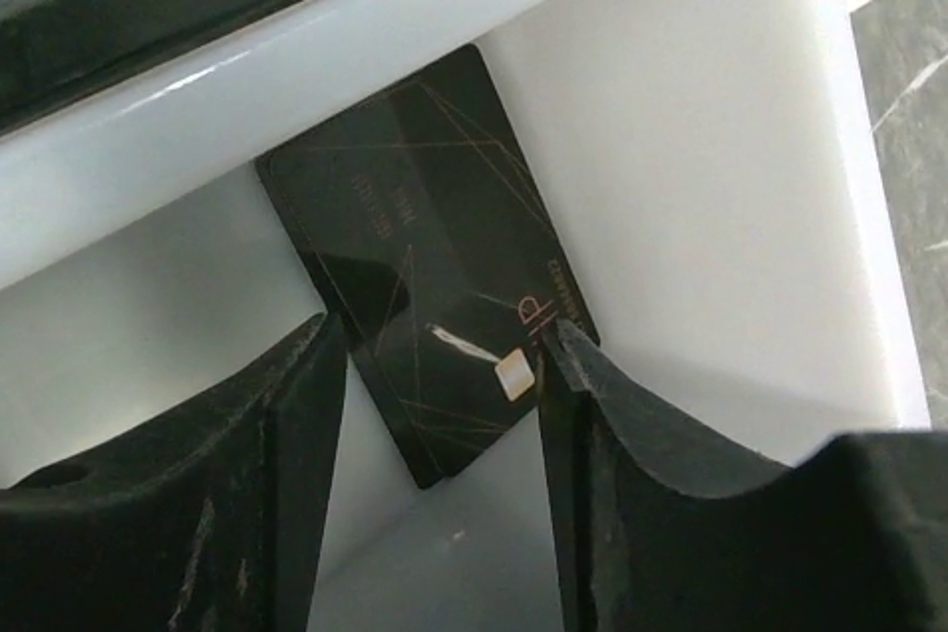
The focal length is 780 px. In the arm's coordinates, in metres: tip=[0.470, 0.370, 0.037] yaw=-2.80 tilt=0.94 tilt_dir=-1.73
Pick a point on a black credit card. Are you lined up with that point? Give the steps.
Black credit card: at (408, 203)
Spot straight below the gripper: (397, 308)
Error right in the image ≈ 0.003 m
Error up in the image ≈ 0.022 m
Image right, in the arm's axes = (cos(yaw), sin(yaw)) = (cos(-2.80), sin(-2.80)) = (-0.942, -0.335)
Image up, in the arm's axes = (-sin(yaw), cos(yaw)) = (0.335, -0.942)
Move = error right · image right + error up · image up = 0.003 · (-0.942, -0.335) + 0.022 · (0.335, -0.942) = (0.005, -0.022) m
Goal = tip + move = (0.470, 0.370) + (0.005, -0.022) = (0.475, 0.348) m
Length of the move = √(0.005² + (-0.022)²) = 0.023 m
Lined up (within 0.02 m)? 0.023 ≥ 0.02, so no
